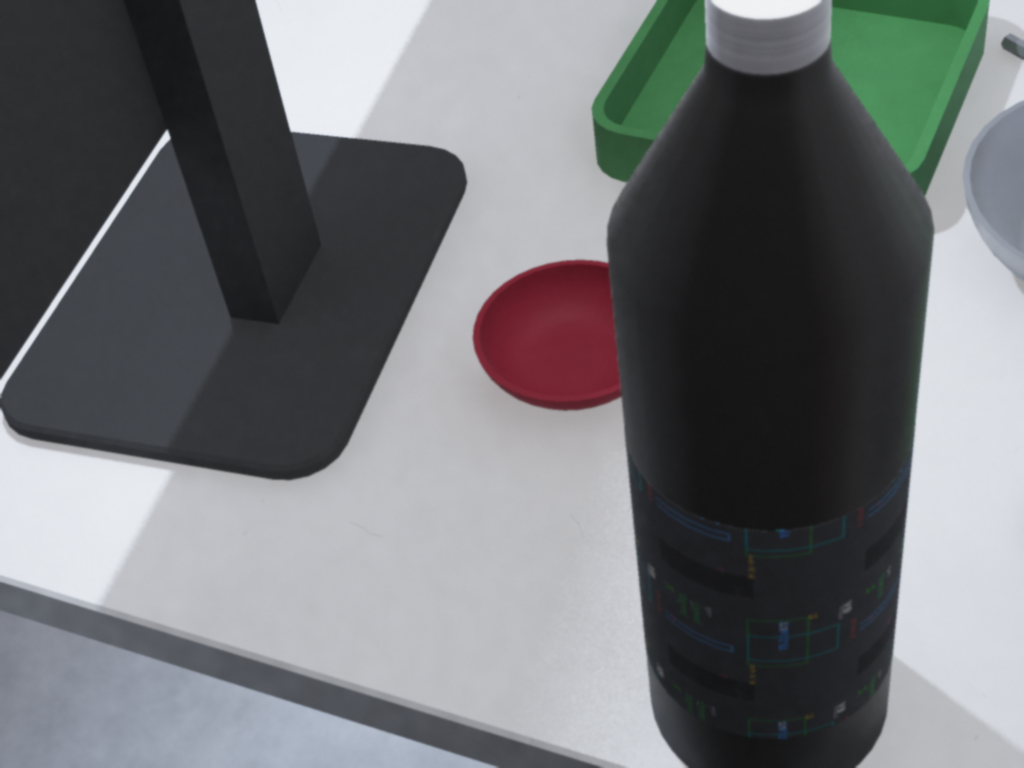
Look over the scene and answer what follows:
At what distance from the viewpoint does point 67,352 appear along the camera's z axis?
77.2cm

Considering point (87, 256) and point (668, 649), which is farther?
point (87, 256)

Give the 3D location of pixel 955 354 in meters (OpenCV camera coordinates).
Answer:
(0.194, -0.013, 0.722)

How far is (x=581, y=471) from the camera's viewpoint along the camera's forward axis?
701 mm

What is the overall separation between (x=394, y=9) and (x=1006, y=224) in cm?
37.9

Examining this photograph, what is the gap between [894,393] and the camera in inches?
17.80

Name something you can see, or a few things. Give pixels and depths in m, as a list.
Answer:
- monitor (150, 281): 0.799 m
- bowl (552, 336): 0.751 m

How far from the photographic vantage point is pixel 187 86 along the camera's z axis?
672 millimetres

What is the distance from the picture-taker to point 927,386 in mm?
711

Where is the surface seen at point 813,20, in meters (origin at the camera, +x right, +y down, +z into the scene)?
(0.070, -0.085, 0.386)

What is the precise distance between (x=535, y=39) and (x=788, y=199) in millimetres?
531

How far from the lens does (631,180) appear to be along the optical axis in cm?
44.9

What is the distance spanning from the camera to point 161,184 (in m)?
0.85

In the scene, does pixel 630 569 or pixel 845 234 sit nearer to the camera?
pixel 845 234

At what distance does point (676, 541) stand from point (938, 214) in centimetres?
34.6

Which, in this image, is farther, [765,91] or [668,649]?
[668,649]

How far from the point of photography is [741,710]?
55.0cm

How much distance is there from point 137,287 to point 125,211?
0.06m
